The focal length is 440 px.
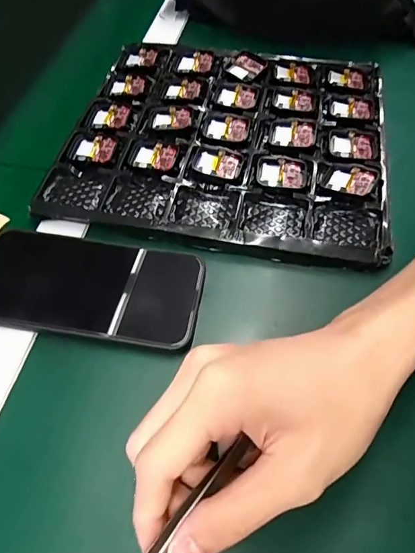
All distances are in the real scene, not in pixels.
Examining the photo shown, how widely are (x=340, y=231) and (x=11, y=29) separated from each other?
3.321 feet

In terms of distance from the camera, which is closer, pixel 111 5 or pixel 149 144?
pixel 149 144

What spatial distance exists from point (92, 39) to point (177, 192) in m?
1.102

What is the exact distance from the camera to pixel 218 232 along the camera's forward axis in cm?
33.6

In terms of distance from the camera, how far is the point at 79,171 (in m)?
0.389

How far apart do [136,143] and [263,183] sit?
12.4 centimetres

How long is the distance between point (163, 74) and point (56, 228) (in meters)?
0.218

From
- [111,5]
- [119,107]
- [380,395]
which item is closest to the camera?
[380,395]

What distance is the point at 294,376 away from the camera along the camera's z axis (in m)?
0.201

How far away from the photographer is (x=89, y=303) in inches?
11.82

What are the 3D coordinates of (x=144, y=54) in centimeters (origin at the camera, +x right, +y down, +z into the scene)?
(-7.0, -24.6, 48.0)

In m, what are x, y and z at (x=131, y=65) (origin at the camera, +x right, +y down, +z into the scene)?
(-0.083, -0.231, 0.475)

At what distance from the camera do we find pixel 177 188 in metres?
0.367

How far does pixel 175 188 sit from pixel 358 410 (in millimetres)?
235

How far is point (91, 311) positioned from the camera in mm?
298

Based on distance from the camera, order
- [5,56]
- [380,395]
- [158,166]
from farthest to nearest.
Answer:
[5,56] → [158,166] → [380,395]

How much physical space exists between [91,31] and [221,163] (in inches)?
43.21

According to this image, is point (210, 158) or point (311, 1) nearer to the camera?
point (210, 158)

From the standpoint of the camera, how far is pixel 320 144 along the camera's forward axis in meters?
0.395

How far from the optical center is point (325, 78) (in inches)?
17.79

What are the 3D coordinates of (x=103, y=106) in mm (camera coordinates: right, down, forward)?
(-104, -171, 437)

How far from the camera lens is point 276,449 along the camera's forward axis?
0.639 ft
